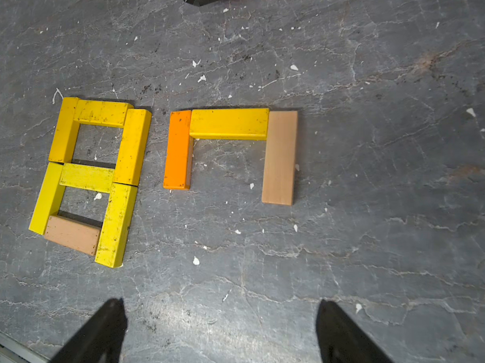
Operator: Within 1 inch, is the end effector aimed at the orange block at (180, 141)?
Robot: Nope.
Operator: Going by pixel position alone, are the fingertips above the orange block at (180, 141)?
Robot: Nope.
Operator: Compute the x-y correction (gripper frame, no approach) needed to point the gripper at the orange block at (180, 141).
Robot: Left 2.1 inches; down 1.3 inches.
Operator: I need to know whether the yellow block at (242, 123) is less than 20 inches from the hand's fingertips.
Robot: Yep.
